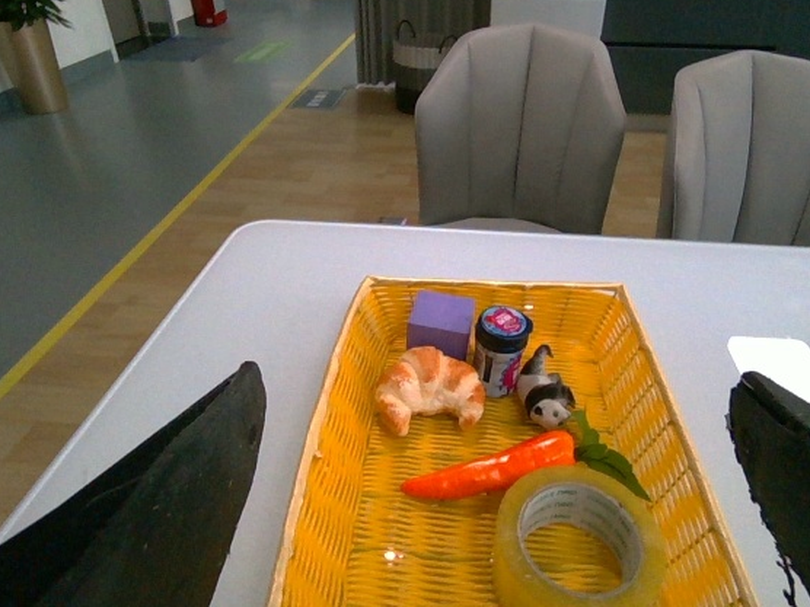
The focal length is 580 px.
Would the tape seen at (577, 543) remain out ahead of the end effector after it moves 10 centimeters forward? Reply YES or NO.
YES
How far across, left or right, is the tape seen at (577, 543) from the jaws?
Just about 3.7 inches to the right.
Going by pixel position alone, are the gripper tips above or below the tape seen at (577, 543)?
The gripper tips appear above the tape seen at (577, 543) in the picture.
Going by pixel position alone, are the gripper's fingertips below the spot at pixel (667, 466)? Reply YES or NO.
NO.
